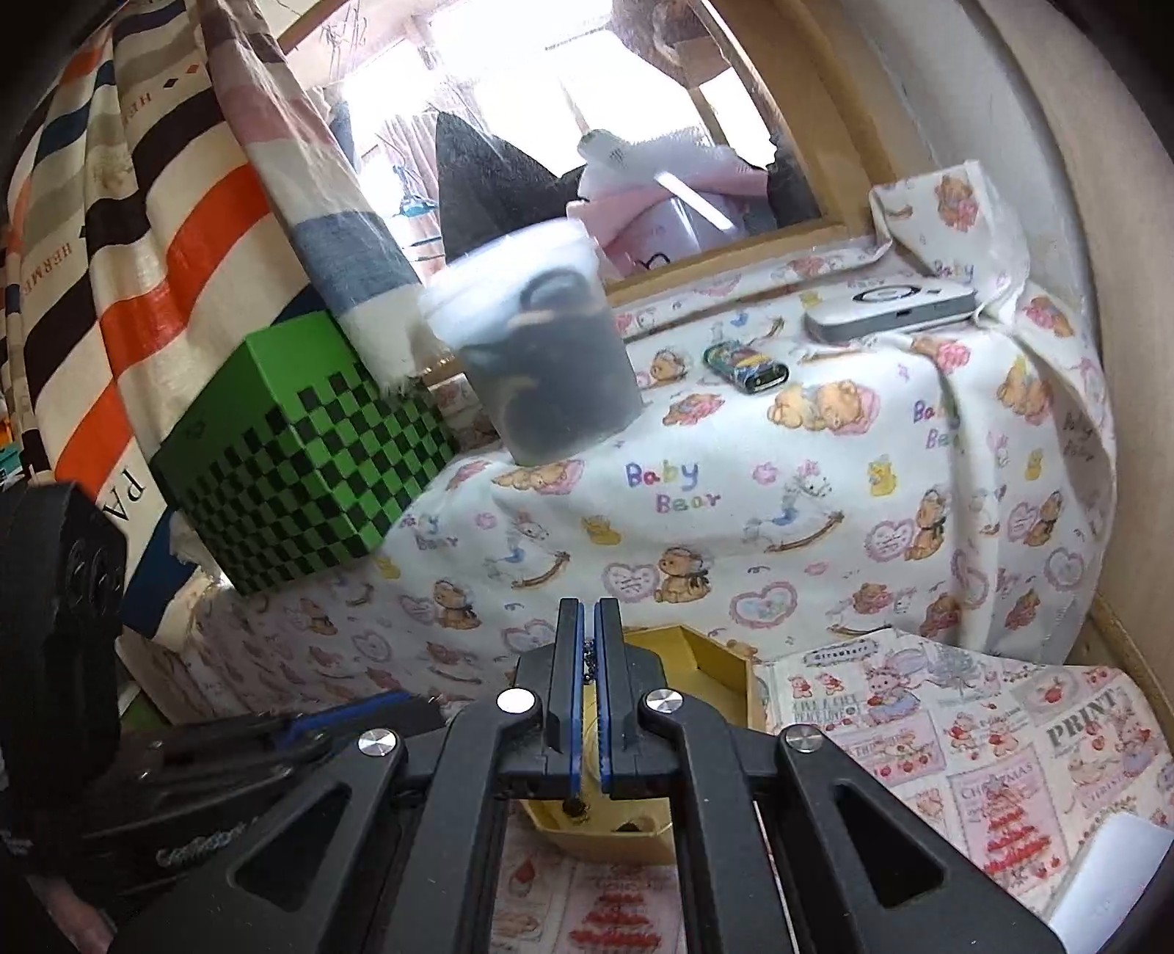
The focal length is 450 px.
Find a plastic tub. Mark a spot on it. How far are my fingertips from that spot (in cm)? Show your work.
Where the fingertips would meet: pixel (591, 618), depth ≈ 12.9 cm
Plastic tub: pixel (527, 319), depth ≈ 18.6 cm
Forward = object depth − fingertip depth = 18.6 − 12.9 = 5.7 cm
Right of the fingertips ≈ -2.7 cm
Down from the fingertips ≈ -11.3 cm
Distance = √(forward² + right² + down²) = √(5.7² + (-2.7)² + (-11.3)²) = 12.9 cm
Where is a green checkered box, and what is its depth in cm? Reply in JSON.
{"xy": [291, 468], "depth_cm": 19.7}
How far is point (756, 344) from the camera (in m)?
0.23
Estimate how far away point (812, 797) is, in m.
0.05
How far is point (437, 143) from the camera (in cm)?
47.4
